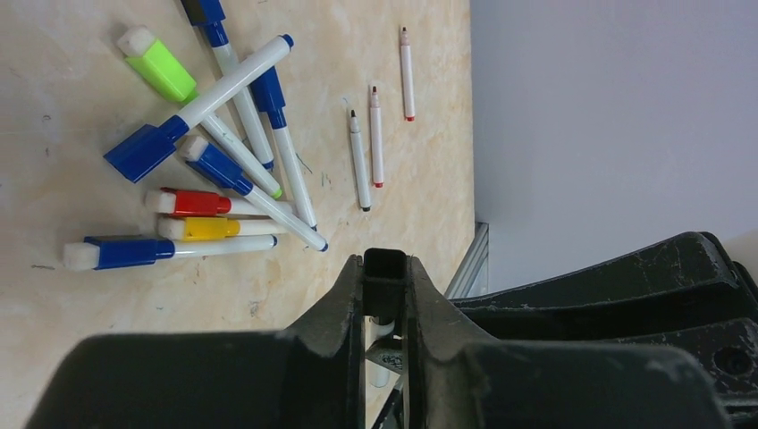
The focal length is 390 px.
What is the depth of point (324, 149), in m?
0.286
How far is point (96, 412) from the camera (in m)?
0.030
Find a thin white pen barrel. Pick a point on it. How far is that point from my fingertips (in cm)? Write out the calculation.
Where the fingertips would meet: at (385, 265), depth ≈ 14.9 cm
Thin white pen barrel: at (282, 138), depth ≈ 23.0 cm
Ahead = object depth - fingertip depth = 23.0 - 14.9 = 8.1 cm
Right of the fingertips ≈ -6.1 cm
Down from the fingertips ≈ -6.4 cm
Straight-line distance = √(ahead² + right² + down²) = √(8.1² + (-6.1)² + (-6.4)²) = 12.0 cm
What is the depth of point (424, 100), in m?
0.423
